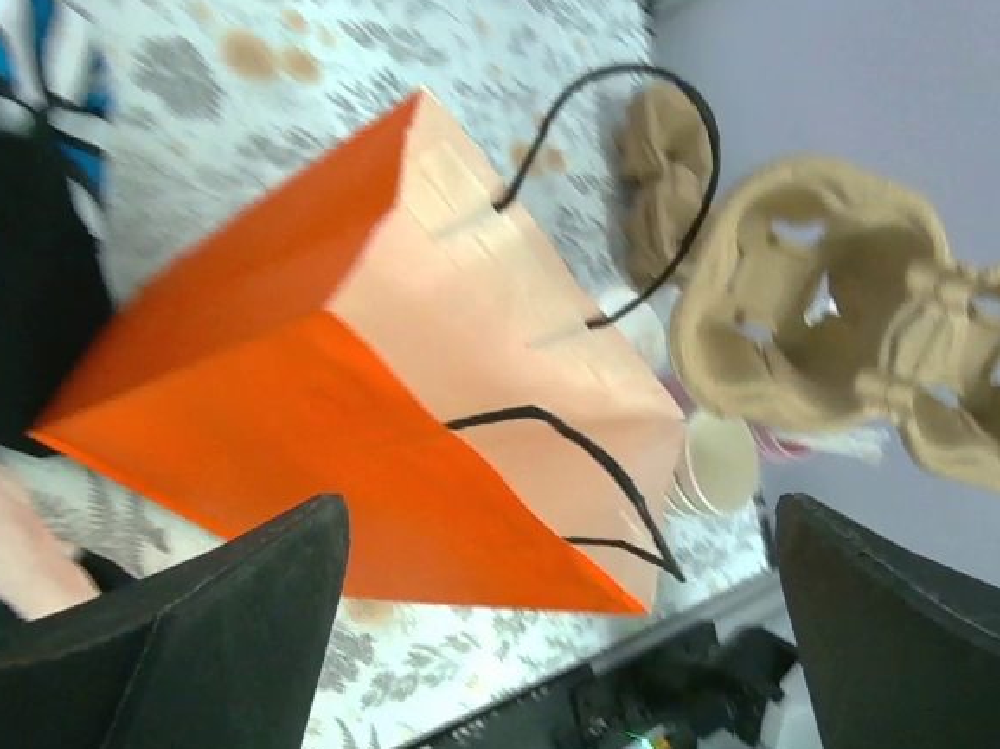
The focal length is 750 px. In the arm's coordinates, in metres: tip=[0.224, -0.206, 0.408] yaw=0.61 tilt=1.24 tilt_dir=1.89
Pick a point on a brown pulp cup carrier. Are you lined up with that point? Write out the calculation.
Brown pulp cup carrier: at (891, 362)
Spot straight below the gripper: (138, 568)
Gap right in the image: about 0.188 m
Gap up in the image: about 0.076 m
Image right, in the arm's axes = (cos(yaw), sin(yaw)) = (cos(0.61), sin(0.61)) = (0.820, 0.573)
Image up, in the arm's axes = (-sin(yaw), cos(yaw)) = (-0.573, 0.820)
Move = gap right * image right + gap up * image up = 0.188 * (0.820, 0.573) + 0.076 * (-0.573, 0.820) = (0.111, 0.170) m
Goal = tip + move = (0.224, -0.206) + (0.111, 0.170) = (0.335, -0.036) m
Distance to move = sqrt(0.111^2 + 0.170^2) = 0.203 m
Lined up (within 0.02 m)? 0.203 >= 0.02, so no
